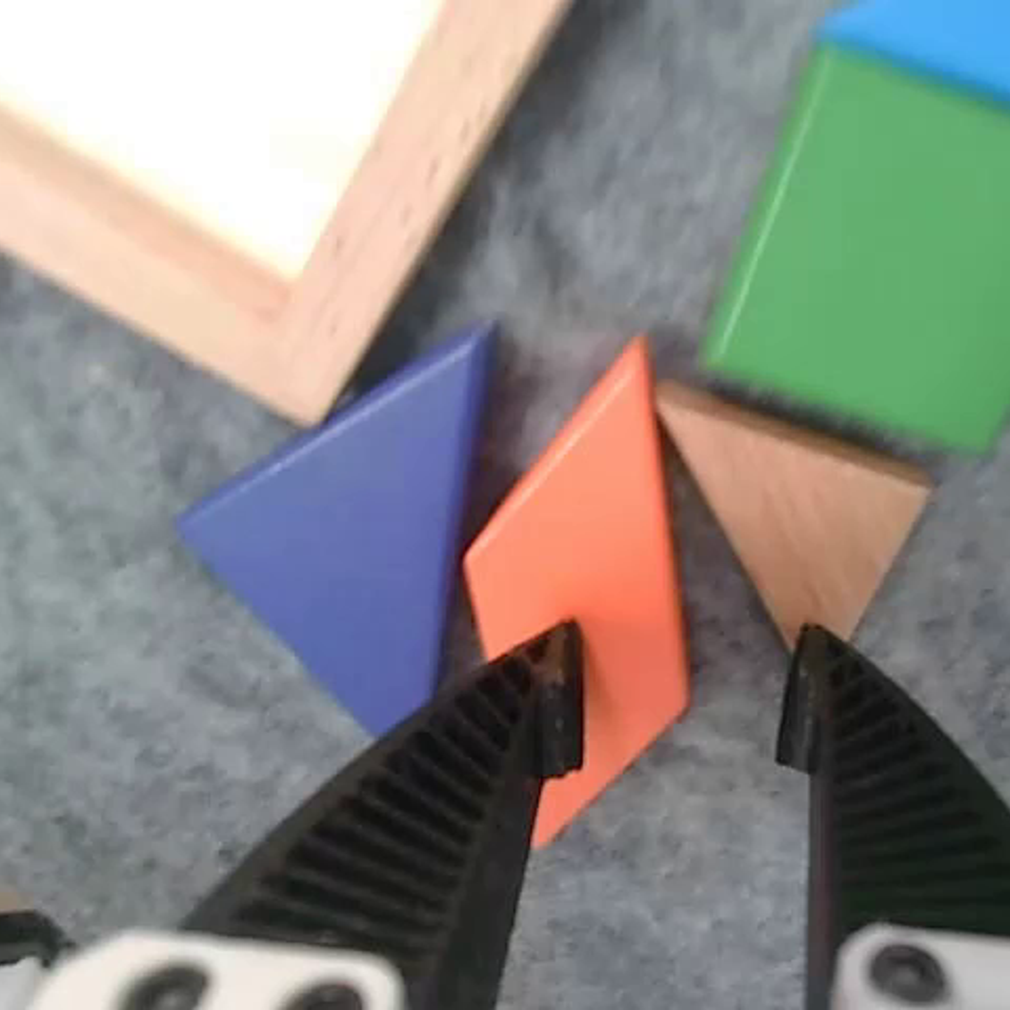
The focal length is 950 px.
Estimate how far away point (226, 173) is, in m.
0.10
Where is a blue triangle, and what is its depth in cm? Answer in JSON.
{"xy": [333, 537], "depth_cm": 11.7}
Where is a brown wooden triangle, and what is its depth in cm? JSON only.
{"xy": [815, 510], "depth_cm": 11.9}
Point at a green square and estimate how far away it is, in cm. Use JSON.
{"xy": [926, 230], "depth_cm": 10.2}
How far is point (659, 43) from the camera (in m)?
0.10
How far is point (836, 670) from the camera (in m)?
0.11
